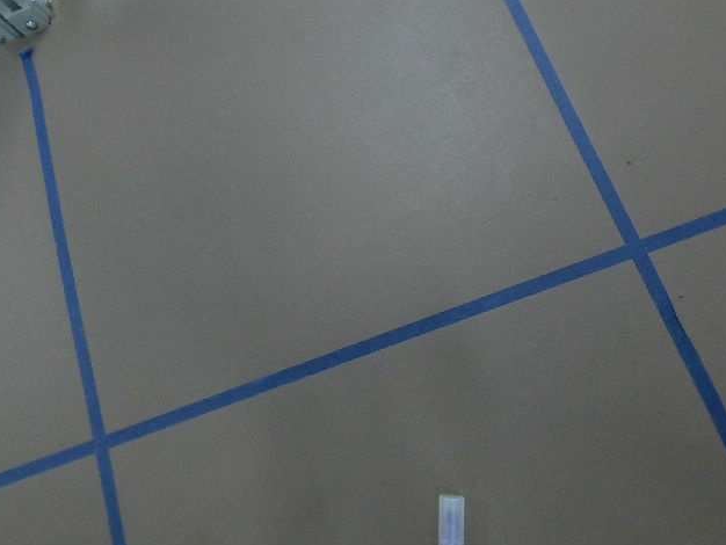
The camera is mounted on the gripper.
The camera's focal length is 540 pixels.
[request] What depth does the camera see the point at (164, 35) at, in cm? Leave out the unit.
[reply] 46.1
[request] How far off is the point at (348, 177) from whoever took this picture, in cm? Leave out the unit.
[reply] 40.0
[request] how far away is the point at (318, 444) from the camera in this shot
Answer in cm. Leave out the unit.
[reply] 35.9
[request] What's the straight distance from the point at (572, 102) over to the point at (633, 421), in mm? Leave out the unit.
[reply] 221
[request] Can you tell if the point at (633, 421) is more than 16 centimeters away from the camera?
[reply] yes
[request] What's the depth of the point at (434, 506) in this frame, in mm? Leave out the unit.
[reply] 338
